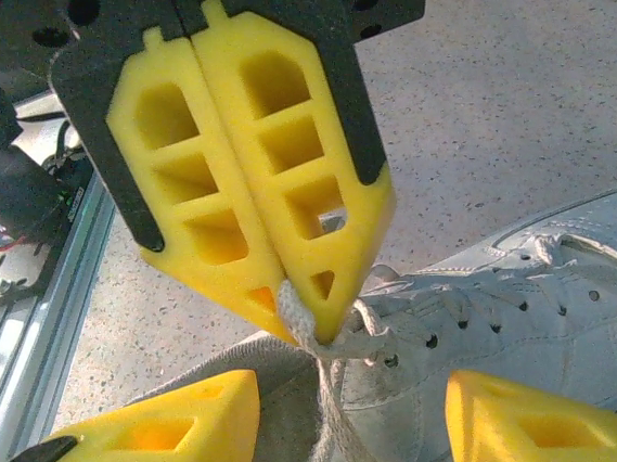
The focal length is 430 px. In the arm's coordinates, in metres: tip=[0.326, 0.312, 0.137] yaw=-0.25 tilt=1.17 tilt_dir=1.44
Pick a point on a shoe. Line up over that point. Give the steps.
Shoe: pixel (539, 296)
Where the gripper would land: (384, 434)
Offset right in the image ≈ 0.054 m
Offset up in the image ≈ 0.044 m
Image right, in the arm's axes = (cos(yaw), sin(yaw)) = (cos(-0.25), sin(-0.25)) = (0.969, -0.247)
Image up, in the arm's axes = (-sin(yaw), cos(yaw)) = (0.247, 0.969)
Move = offset right * image right + offset up * image up = 0.054 * (0.969, -0.247) + 0.044 * (0.247, 0.969) = (0.063, 0.029) m
Goal = tip + move = (0.326, 0.312) + (0.063, 0.029) = (0.389, 0.341) m
Distance to move = sqrt(0.063^2 + 0.029^2) = 0.069 m
Lined up already (within 0.02 m)? 0.069 >= 0.02, so no
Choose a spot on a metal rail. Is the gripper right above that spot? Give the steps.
Metal rail: pixel (64, 296)
Where the gripper would land: (384, 434)
Offset right in the image ≈ -0.273 m
Offset up in the image ≈ 0.145 m
Image right, in the arm's axes = (cos(yaw), sin(yaw)) = (cos(-0.25), sin(-0.25)) = (0.969, -0.247)
Image up, in the arm's axes = (-sin(yaw), cos(yaw)) = (0.247, 0.969)
Move = offset right * image right + offset up * image up = -0.273 * (0.969, -0.247) + 0.145 * (0.247, 0.969) = (-0.229, 0.208) m
Goal = tip + move = (0.326, 0.312) + (-0.229, 0.208) = (0.097, 0.520) m
Distance to move = sqrt((-0.229)^2 + 0.208^2) = 0.309 m
Lined up (within 0.02 m)? 0.309 >= 0.02, so no
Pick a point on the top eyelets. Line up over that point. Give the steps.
Top eyelets: pixel (431, 342)
Where the gripper would land: (384, 434)
Offset right in the image ≈ 0.016 m
Offset up in the image ≈ 0.025 m
Image right, in the arm's axes = (cos(yaw), sin(yaw)) = (cos(-0.25), sin(-0.25)) = (0.969, -0.247)
Image up, in the arm's axes = (-sin(yaw), cos(yaw)) = (0.247, 0.969)
Move = offset right * image right + offset up * image up = 0.016 * (0.969, -0.247) + 0.025 * (0.247, 0.969) = (0.022, 0.020) m
Goal = tip + move = (0.326, 0.312) + (0.022, 0.020) = (0.348, 0.332) m
Distance to move = sqrt(0.022^2 + 0.020^2) = 0.030 m
Lined up already (within 0.02 m)? 0.030 >= 0.02, so no
